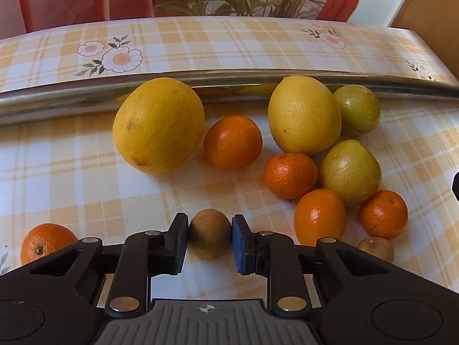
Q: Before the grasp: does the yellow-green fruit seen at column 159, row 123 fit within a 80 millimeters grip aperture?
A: Yes.
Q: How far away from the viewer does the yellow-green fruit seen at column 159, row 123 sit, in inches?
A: 6.1
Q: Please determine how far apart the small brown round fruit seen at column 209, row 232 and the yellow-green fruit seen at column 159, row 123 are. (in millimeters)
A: 64
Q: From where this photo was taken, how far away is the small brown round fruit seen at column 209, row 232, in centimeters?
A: 13.8
